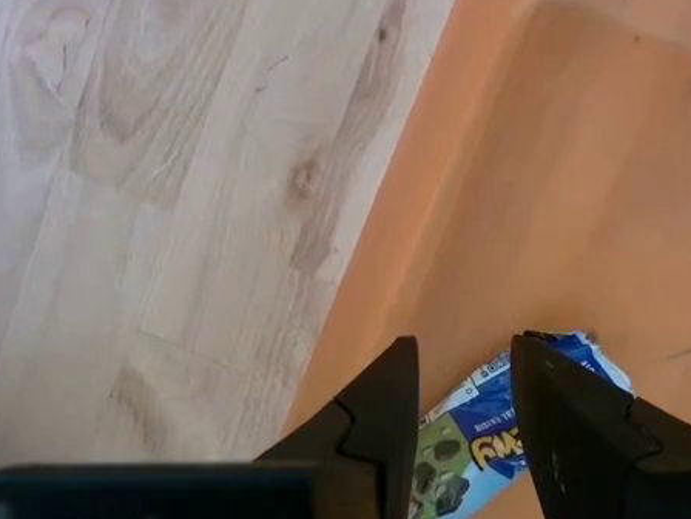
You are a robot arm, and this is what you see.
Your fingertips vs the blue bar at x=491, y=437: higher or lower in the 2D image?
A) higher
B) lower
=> A
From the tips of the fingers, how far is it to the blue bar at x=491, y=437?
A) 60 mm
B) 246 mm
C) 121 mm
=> A
